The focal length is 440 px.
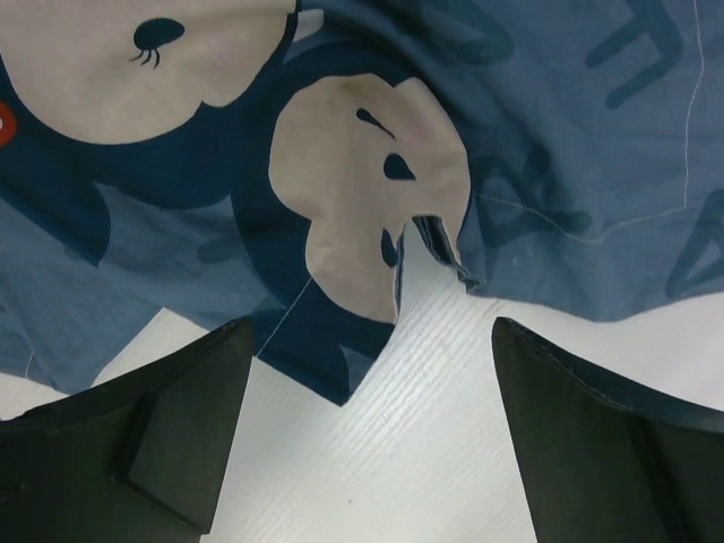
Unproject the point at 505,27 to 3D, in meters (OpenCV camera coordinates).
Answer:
(0.048, -0.085, 0.153)

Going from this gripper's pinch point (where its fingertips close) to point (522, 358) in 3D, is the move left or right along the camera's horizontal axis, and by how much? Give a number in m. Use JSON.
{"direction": "right", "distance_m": 0.041}

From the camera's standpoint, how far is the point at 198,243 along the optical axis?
19.2 cm

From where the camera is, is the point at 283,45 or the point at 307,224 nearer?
the point at 283,45

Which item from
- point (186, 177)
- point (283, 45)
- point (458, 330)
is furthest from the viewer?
point (458, 330)

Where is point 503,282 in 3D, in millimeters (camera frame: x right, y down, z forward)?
(70, 5, 226)

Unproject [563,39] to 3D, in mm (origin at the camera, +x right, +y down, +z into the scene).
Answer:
(84, -100, 187)

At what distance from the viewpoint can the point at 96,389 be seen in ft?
0.291

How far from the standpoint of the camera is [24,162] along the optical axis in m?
0.173

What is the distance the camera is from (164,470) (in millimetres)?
88

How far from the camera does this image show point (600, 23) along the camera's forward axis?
18.4 cm

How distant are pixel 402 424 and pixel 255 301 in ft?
0.366

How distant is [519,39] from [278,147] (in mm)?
102

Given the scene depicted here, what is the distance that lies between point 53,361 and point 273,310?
0.340 ft

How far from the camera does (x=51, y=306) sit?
19.8cm

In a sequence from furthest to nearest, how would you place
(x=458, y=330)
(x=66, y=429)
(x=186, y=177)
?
(x=458, y=330) > (x=186, y=177) > (x=66, y=429)

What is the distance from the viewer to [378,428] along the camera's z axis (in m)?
0.248

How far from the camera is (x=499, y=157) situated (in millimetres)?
198

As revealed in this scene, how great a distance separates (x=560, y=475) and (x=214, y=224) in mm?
162

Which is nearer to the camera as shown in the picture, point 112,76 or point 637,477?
point 637,477

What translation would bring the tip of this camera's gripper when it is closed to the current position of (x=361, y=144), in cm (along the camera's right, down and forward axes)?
(-0.3, -6.9, 2.4)

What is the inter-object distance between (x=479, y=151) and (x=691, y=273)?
13.7 cm

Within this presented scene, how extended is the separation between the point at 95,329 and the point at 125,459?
0.154 meters

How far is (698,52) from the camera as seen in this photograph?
0.648 ft

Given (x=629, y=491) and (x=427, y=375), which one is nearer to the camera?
(x=629, y=491)

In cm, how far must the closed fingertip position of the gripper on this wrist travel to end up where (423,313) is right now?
8.6

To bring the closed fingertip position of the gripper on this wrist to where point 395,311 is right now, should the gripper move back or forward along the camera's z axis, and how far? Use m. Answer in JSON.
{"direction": "forward", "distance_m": 0.032}
